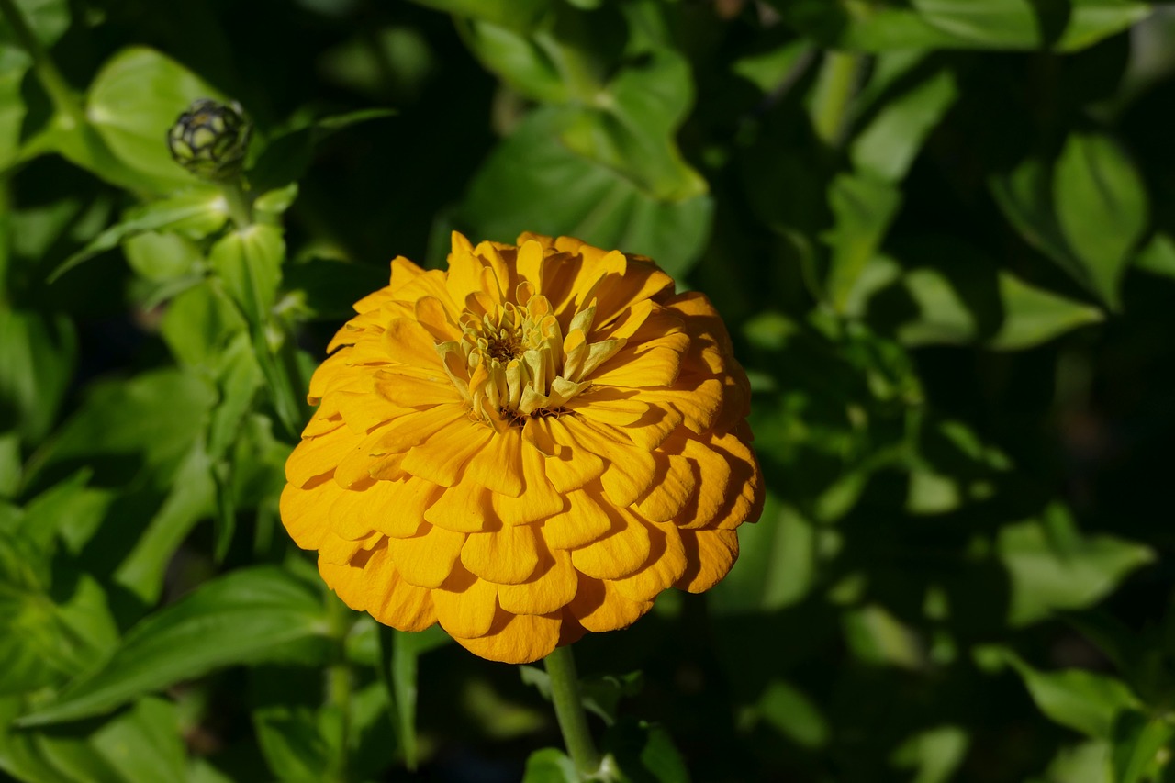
Q1. Teleop here, how wide is the flower center at pixel 521,359 so I can set the jaws in metres? Reply in plain English.
A1. 0.031 meters, roughly.

Q2. the plant stalk at pixel 571,711 how wide
(Unit: metres) Reply in plain English.
A2. Something like 0.005 meters.

Q3. Say the depth of the green leaf at pixel 197,640. (Unit: metres) Reply in plain English.
A3. It's roughly 0.381 meters from the lens.

